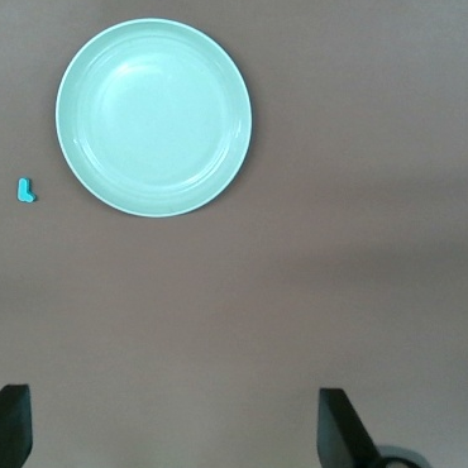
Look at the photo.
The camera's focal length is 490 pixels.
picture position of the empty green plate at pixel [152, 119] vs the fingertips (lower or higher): higher
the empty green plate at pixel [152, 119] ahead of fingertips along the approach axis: 0.372 m
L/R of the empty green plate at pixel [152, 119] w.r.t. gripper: left
